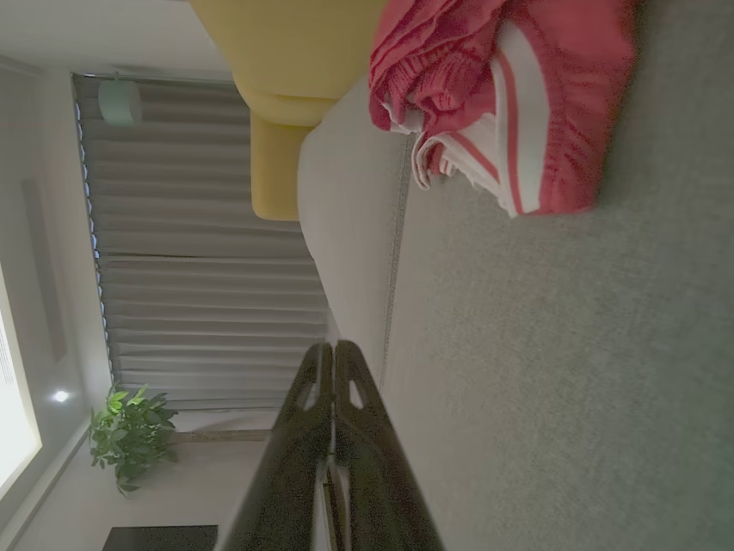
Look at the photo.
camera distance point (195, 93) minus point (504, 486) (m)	3.16
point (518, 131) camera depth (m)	0.16
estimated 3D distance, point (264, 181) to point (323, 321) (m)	1.60
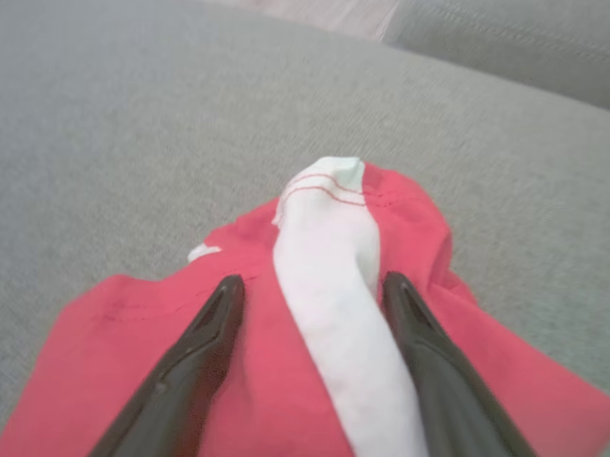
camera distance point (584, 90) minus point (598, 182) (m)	0.14
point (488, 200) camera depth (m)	0.17
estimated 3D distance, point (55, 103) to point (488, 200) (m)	0.29
